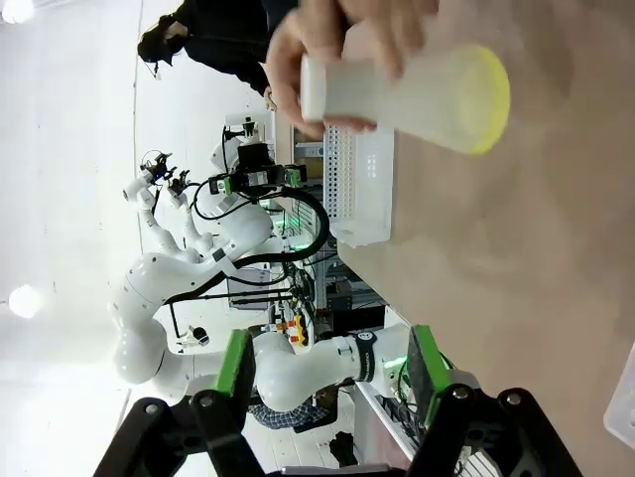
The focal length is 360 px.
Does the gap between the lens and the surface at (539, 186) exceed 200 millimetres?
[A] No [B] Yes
[B] Yes
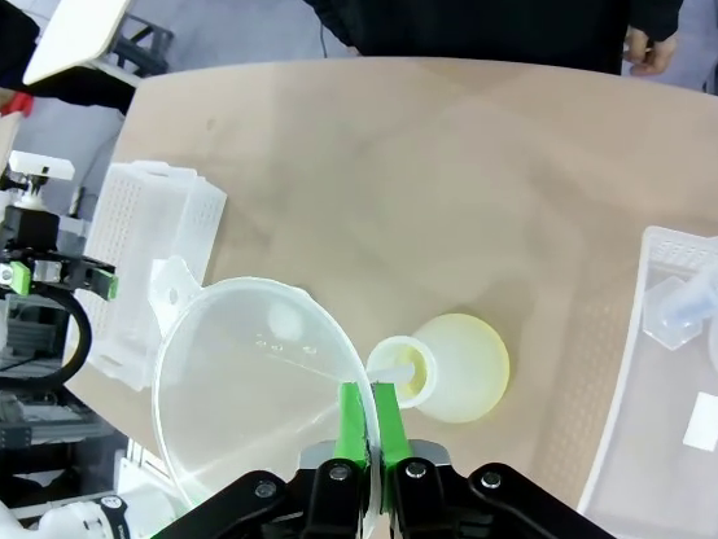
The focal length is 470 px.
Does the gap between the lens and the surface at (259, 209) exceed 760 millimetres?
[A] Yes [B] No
[B] No
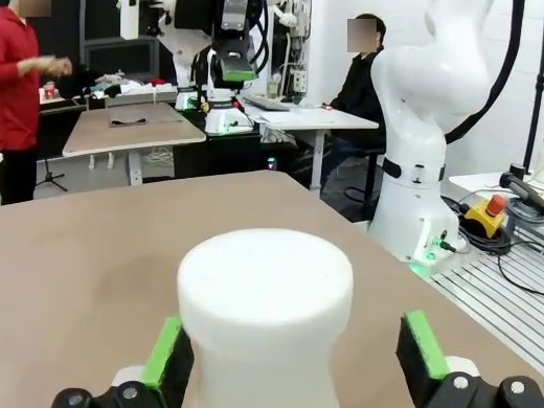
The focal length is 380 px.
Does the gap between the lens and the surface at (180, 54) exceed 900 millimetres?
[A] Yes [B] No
[B] No
